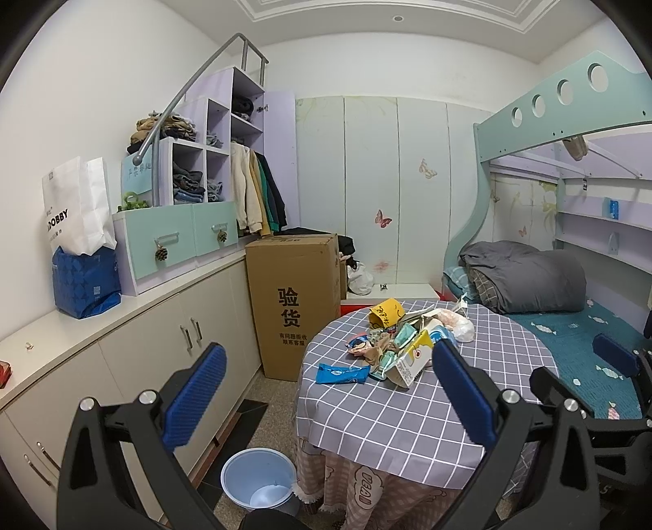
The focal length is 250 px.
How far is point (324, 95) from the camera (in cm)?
159.3
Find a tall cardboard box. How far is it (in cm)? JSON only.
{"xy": [296, 302], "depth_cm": 127.2}
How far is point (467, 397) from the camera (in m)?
0.073
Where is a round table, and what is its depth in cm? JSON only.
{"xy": [408, 412], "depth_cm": 32.9}
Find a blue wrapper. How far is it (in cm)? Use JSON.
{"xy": [342, 374], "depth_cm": 43.0}
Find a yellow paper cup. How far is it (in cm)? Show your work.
Location: (386, 312)
Opposite edges: (369, 323), (402, 307)
Size in pixels = √((402 − 369)² + (323 − 307)²) = 37 px
True size ≈ 9.3 cm
Distance from the camera = focal length × true size / size in pixels = 250 × 9.3 / 37 = 62.8 cm
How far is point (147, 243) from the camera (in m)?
0.719
